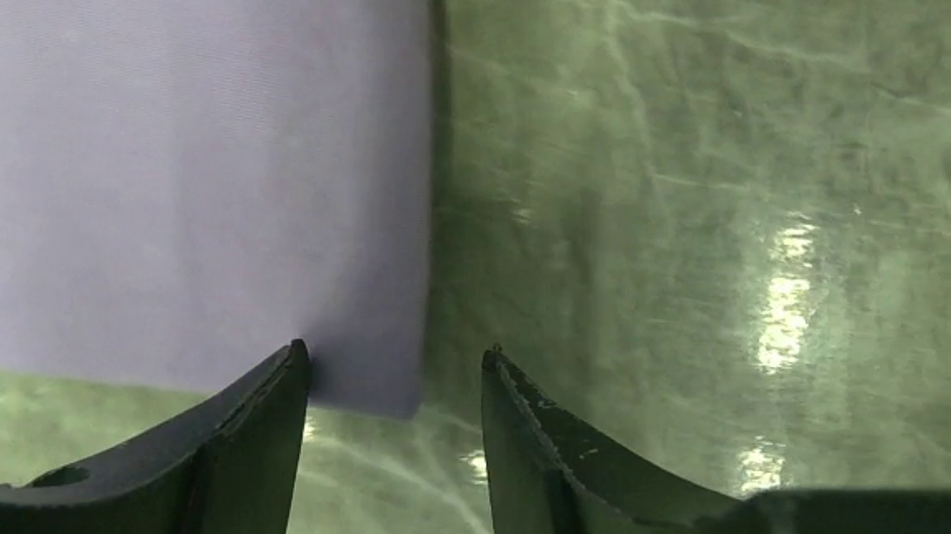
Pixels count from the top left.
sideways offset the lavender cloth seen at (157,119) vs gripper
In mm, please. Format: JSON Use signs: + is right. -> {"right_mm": -64}
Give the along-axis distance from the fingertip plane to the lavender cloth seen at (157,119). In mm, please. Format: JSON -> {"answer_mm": 61}
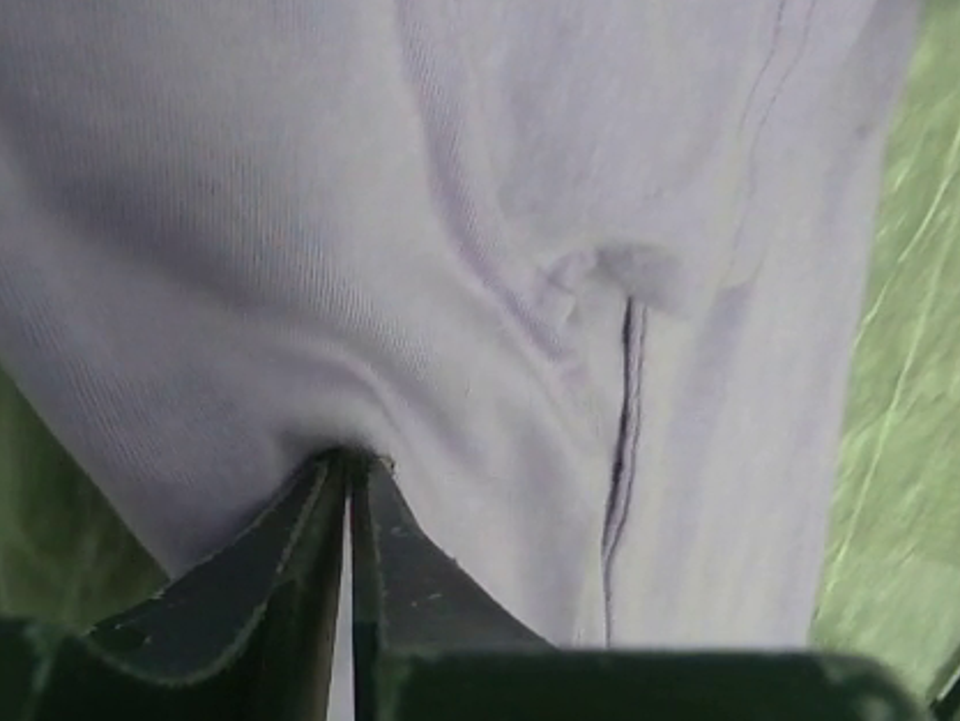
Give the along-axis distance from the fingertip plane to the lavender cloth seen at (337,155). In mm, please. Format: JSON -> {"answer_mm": 22}
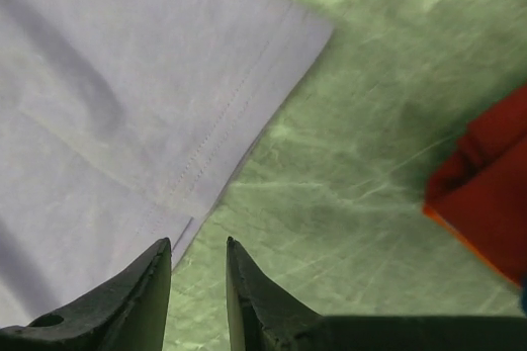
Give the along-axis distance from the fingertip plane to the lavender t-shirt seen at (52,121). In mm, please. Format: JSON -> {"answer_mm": 63}
